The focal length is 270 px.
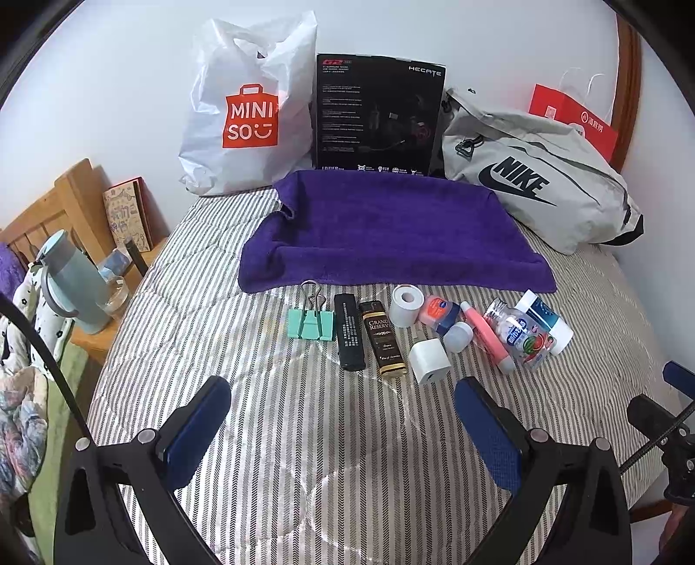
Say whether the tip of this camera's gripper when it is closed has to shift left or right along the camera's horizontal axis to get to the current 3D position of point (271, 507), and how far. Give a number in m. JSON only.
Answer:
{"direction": "left", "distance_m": 0.052}

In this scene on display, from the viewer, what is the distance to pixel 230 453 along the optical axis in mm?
170

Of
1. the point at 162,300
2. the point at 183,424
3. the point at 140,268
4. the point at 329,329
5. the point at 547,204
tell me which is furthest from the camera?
the point at 140,268

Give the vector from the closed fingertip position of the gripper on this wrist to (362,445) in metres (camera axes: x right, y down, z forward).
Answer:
(0.014, 0.073, 0.049)

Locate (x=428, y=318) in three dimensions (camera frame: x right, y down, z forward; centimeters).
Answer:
(8.0, 1.5, 24.1)

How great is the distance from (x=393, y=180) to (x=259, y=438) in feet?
1.29

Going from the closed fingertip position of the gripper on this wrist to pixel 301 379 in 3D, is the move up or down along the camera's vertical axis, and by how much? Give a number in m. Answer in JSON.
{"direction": "down", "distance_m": 0.030}

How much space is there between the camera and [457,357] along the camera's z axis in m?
0.23

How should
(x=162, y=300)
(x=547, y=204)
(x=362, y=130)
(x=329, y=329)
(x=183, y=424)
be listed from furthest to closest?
(x=362, y=130) → (x=547, y=204) → (x=162, y=300) → (x=329, y=329) → (x=183, y=424)

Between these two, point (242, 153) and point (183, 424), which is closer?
point (183, 424)

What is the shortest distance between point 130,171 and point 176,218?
0.21 meters

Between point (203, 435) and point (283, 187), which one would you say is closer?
point (203, 435)

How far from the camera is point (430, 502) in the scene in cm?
14.8

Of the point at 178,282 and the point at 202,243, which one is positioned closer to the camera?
the point at 178,282

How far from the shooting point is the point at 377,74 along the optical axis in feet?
1.00

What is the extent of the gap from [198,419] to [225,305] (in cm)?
20.4

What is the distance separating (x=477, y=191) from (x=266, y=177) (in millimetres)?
355

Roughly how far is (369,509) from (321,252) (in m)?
0.23

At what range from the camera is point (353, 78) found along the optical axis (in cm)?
31.2

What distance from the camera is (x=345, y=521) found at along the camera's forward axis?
14.1 cm

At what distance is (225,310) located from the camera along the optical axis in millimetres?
259

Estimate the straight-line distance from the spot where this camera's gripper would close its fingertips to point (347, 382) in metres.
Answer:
0.09

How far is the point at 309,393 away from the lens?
207 mm

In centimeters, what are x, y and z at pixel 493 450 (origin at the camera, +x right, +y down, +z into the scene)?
(5.1, 5.0, 7.0)

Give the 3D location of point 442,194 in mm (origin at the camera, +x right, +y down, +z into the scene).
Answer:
(164, -178, 395)

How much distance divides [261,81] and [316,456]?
44.9 centimetres

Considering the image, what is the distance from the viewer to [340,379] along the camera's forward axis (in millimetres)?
216
